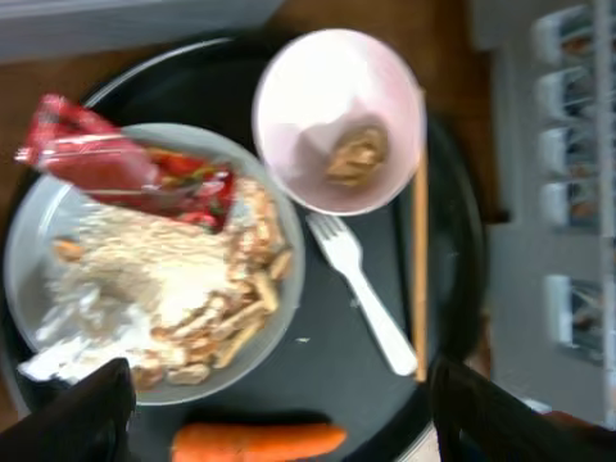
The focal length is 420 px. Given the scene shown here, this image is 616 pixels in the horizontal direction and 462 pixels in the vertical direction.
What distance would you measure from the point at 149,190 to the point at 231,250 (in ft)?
0.230

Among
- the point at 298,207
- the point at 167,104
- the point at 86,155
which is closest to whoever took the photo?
the point at 86,155

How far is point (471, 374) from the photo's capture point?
0.271 ft

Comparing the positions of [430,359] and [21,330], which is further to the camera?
[430,359]

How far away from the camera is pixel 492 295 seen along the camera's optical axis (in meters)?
0.381

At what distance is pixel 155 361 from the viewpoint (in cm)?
28.1

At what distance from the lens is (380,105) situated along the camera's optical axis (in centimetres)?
30.9

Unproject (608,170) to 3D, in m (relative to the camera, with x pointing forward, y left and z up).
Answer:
(0.286, -0.200, 0.041)

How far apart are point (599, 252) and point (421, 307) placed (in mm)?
131

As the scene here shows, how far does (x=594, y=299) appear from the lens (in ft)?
0.996

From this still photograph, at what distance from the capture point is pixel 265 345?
30.0cm

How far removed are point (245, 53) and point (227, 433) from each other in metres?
0.269

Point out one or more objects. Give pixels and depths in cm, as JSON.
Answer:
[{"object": "red snack wrapper", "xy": [111, 162], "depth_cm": 24.0}, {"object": "white plastic fork", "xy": [368, 302], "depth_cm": 34.0}, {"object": "grey-white plate", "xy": [26, 262], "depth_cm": 24.6}, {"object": "thin wooden chopstick", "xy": [419, 231], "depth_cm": 34.0}, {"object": "orange carrot", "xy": [259, 440], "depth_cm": 29.8}, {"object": "small white bowl", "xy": [304, 84], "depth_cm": 28.9}]

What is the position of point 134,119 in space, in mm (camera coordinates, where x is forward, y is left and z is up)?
(274, 117, 75)

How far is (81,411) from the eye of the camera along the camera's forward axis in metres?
0.070

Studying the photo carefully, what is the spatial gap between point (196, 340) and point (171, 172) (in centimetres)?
11.7

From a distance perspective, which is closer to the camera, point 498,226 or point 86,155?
point 86,155

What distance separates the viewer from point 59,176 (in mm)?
228
